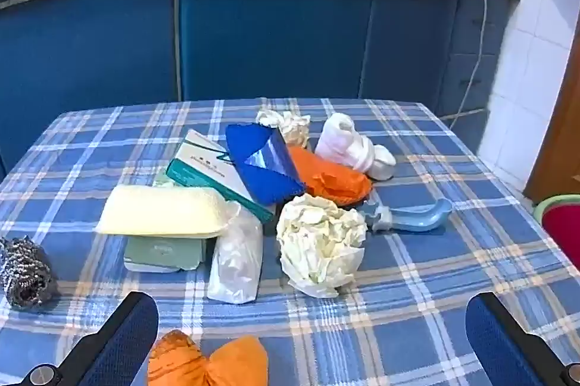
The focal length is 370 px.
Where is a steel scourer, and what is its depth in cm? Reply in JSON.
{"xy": [26, 273], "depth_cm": 18.0}
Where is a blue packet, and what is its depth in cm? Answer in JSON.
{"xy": [264, 160], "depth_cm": 26.8}
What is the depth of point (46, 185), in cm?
31.2
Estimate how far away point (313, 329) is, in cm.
21.5
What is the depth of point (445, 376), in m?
0.189
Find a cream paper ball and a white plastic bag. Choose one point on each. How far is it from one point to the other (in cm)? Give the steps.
Cream paper ball: pixel (321, 244), depth ≈ 22.8 cm
White plastic bag: pixel (237, 259), depth ≈ 22.0 cm
Gap in the image plane ≈ 5.2 cm
Depth gap = 22.8 - 22.0 = 0.8 cm
Total distance = sqrt(gap in the image plane^2 + depth gap^2) = sqrt(5.2^2 + 0.8^2) = 5.3 cm
